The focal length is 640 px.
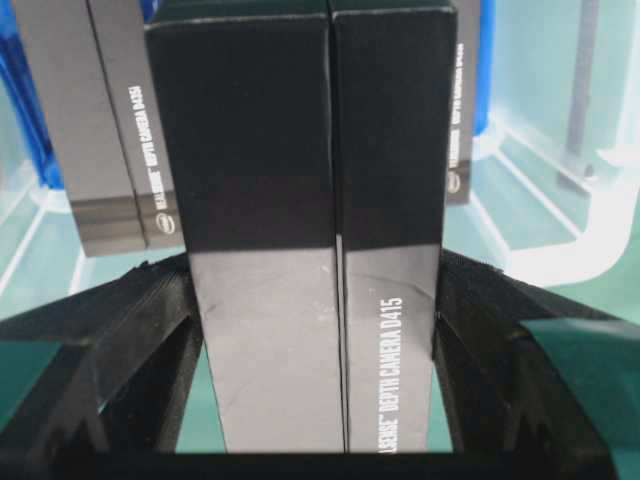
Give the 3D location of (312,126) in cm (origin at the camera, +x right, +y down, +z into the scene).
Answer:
(0.0, -2.0, 11.4)

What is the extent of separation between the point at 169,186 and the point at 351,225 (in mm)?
198

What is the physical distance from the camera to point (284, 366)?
0.144m

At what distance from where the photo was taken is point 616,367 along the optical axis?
9.0cm

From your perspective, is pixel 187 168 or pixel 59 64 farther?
pixel 59 64

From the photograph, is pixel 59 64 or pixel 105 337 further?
pixel 59 64

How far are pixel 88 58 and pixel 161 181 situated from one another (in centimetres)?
6.4

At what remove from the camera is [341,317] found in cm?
13.8

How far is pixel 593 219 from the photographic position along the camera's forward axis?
0.990 feet

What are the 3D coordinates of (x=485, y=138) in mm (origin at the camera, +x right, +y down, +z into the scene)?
(111, -62, 406)

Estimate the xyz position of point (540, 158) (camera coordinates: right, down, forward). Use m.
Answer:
(0.126, -0.042, 0.348)

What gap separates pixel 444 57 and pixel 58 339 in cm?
7.8

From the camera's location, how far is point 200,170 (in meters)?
0.118

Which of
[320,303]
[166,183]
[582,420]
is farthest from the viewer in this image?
[166,183]

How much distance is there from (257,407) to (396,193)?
0.063m

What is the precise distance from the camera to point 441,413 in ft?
1.882

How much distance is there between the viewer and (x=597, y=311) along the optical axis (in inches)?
4.35

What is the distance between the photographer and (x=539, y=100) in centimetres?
34.7

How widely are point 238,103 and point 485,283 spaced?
5.9cm

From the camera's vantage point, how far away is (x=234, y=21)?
4.09 inches

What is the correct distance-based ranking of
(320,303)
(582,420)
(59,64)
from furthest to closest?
1. (59,64)
2. (320,303)
3. (582,420)

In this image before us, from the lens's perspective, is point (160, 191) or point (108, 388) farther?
point (160, 191)
